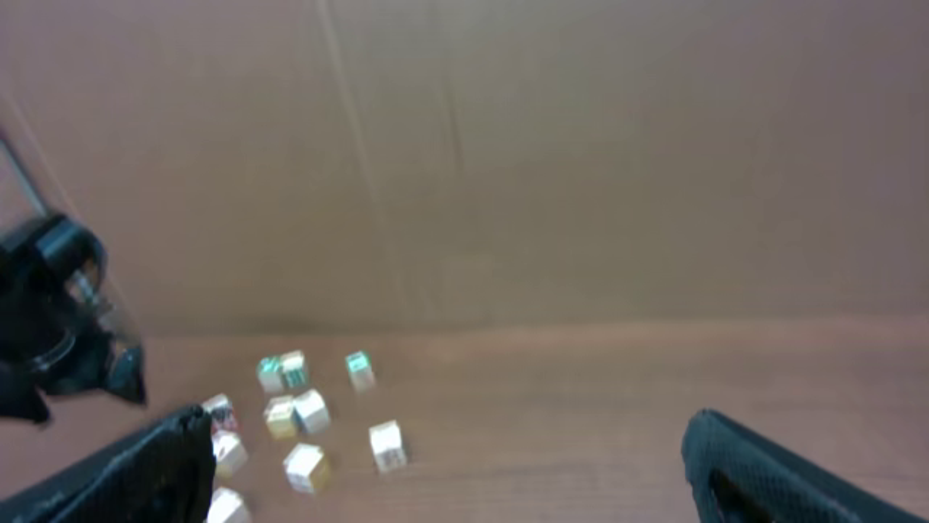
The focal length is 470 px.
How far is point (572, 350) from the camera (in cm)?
63.1
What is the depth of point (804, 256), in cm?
57.2
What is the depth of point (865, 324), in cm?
56.1
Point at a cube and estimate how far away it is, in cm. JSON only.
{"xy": [308, 471], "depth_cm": 48.2}
